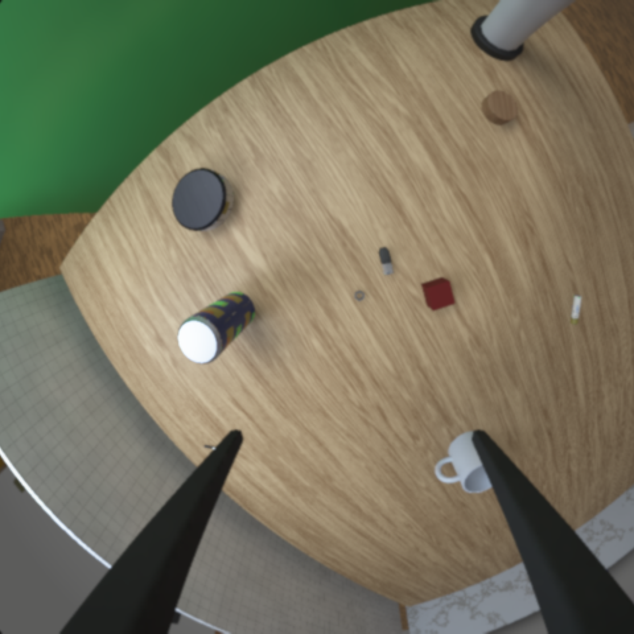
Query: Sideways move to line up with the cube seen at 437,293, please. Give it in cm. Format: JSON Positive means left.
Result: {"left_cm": -10.4}
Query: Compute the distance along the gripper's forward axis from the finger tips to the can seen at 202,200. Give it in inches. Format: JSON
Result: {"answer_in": 10.3}
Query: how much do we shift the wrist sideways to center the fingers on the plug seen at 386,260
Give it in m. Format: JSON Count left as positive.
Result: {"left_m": -0.037}
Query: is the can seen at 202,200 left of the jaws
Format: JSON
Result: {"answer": true}
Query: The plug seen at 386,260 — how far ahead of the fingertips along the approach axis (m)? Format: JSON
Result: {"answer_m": 0.291}
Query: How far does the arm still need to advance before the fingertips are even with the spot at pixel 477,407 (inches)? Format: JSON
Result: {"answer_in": 12.1}
